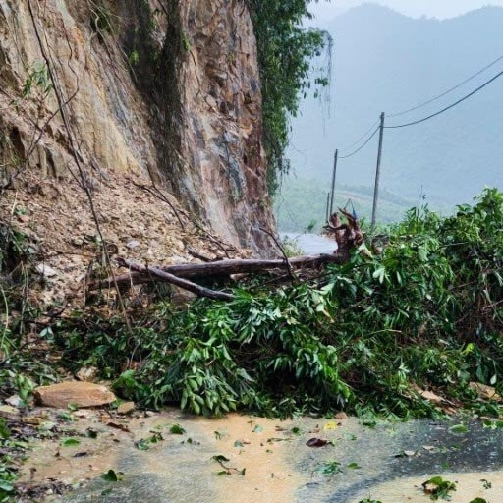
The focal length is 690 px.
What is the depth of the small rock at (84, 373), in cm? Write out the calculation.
Edges: (75, 373), (97, 373)
Physical size ≈ 19.1 cm
Size in pixels = 97 - 75 = 22 px
Depth = focal length × physical size / size in pixels = 690 × 19.1 / 22 = 599.0 cm
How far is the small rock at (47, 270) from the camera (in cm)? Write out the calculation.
Edges: (35, 265), (56, 276)
Physical size ≈ 24.7 cm
Size in pixels = √((56 - 35)² + (276 - 265)²) = 24 px
Depth = focal length × physical size / size in pixels = 690 × 24.7 / 24 = 710.1 cm
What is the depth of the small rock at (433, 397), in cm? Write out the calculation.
Edges: (421, 391), (441, 402)
Physical size ≈ 21.1 cm
Size in pixels = √((441 - 421)² + (402 - 391)²) = 23 px
Depth = focal length × physical size / size in pixels = 690 × 21.1 / 23 = 633.0 cm
